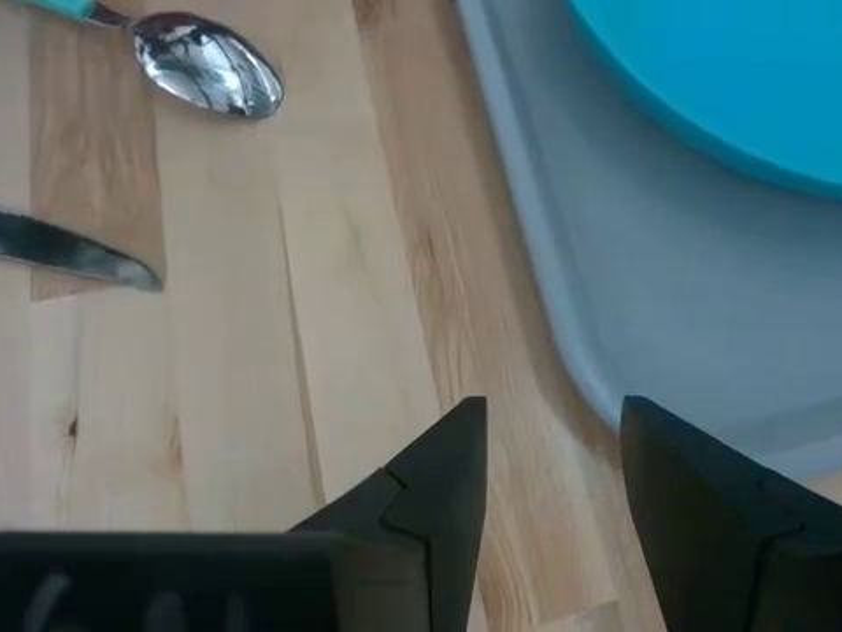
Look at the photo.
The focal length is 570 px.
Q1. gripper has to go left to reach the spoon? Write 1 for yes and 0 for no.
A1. 1

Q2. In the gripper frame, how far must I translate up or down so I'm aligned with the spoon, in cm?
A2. It's 7.4 centimetres up.

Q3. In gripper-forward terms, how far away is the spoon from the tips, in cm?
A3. The spoon: 15.2 centimetres.

